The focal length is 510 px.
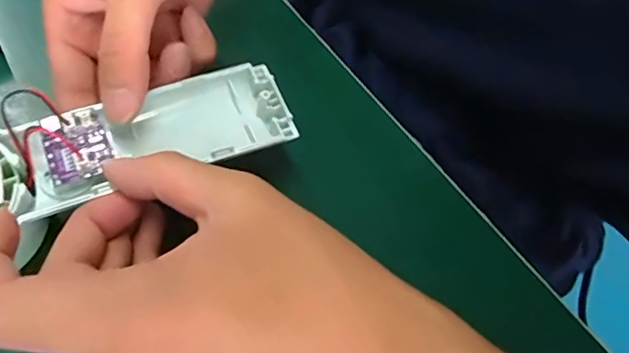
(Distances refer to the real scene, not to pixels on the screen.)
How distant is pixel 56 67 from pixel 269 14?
0.170 metres

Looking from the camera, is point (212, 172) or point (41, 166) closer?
point (212, 172)

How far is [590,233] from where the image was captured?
0.368m

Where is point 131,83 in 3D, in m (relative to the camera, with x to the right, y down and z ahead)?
(-0.076, -0.038, 0.198)

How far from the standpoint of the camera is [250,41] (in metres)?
0.354

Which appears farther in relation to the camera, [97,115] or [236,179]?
[97,115]

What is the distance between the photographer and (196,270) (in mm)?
149

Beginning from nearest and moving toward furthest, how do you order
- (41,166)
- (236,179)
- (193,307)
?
1. (193,307)
2. (236,179)
3. (41,166)

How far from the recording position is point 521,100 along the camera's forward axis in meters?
0.313

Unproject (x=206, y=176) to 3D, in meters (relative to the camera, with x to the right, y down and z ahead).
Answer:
(-0.039, 0.000, 0.178)

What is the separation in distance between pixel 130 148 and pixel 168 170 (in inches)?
1.96

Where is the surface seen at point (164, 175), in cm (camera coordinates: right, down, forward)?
(-5.5, 0.0, 17.9)

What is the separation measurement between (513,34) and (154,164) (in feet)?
0.669

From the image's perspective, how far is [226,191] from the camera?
0.174 metres

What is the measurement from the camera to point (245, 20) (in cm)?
35.2

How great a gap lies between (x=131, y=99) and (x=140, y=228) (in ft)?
0.176

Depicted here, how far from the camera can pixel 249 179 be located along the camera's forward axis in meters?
0.179

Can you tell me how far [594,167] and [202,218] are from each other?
22.5cm

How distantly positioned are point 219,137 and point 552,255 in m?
0.246

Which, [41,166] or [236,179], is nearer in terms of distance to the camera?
[236,179]

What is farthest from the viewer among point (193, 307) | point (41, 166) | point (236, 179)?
point (41, 166)

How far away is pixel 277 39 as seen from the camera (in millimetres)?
348

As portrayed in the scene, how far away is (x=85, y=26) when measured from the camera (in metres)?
0.216
